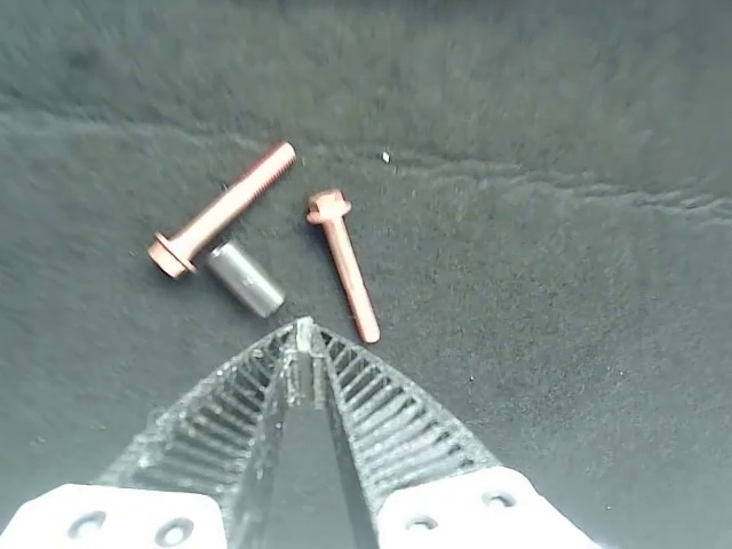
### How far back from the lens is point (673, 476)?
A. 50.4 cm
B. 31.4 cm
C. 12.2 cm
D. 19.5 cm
B

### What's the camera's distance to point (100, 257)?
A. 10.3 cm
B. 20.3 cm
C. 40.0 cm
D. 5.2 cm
B

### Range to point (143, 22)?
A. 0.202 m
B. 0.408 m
A

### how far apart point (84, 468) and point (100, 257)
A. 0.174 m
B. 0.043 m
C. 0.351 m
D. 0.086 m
D

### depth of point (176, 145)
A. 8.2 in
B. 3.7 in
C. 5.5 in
A

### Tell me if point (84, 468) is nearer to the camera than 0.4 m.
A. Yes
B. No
A

